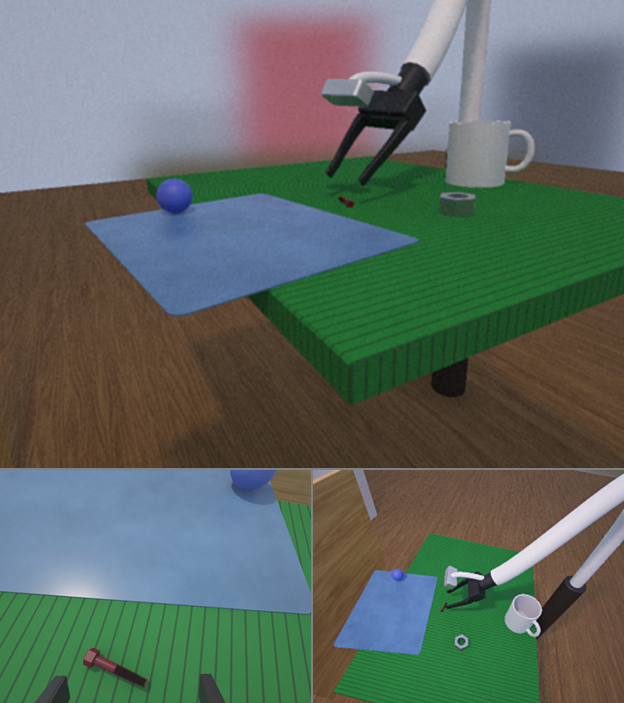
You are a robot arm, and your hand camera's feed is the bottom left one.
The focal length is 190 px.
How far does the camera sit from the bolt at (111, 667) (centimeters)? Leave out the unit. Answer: 11.1
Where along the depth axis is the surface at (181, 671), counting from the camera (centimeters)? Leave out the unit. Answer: 11.8
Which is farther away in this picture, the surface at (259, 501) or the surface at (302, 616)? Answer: surface at (259, 501)
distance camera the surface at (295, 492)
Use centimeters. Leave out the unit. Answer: 50.1
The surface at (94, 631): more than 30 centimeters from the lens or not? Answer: no
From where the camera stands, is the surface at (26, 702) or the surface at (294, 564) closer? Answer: surface at (26, 702)
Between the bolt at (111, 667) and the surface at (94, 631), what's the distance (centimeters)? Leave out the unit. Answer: 2.8
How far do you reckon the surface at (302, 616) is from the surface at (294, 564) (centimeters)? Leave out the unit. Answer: 4.6
